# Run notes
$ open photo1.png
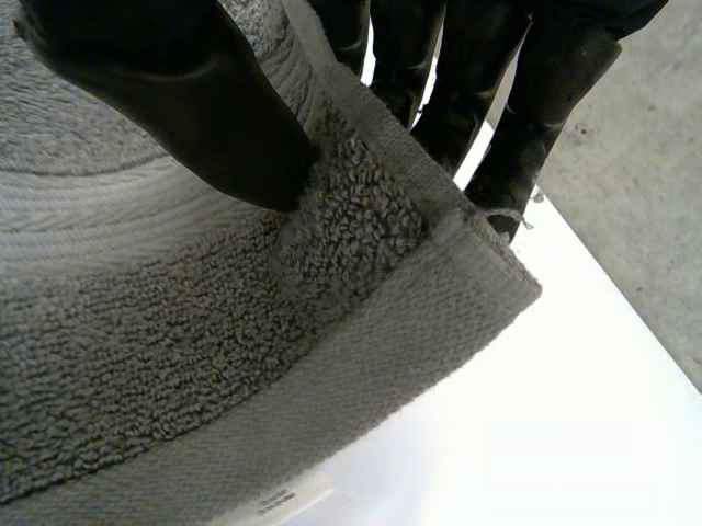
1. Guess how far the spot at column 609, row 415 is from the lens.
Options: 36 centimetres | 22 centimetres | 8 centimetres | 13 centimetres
36 centimetres
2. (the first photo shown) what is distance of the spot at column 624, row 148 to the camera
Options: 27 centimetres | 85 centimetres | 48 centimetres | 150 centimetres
48 centimetres
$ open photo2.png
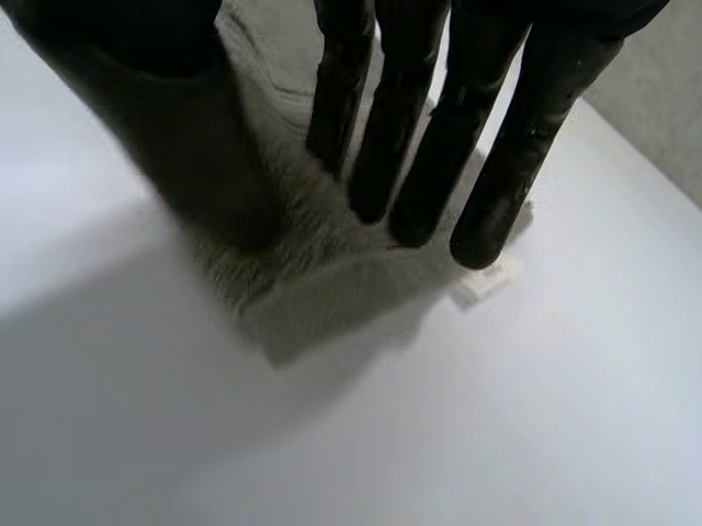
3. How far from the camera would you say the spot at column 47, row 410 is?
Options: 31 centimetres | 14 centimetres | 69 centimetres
14 centimetres
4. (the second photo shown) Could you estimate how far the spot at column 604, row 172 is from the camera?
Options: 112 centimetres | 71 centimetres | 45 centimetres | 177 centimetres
45 centimetres
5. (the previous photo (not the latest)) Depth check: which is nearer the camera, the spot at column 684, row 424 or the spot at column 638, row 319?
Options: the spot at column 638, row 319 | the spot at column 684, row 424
the spot at column 684, row 424
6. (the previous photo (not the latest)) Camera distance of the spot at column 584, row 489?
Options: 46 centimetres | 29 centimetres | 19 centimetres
29 centimetres
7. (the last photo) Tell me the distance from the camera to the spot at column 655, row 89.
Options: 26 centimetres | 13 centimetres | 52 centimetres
52 centimetres
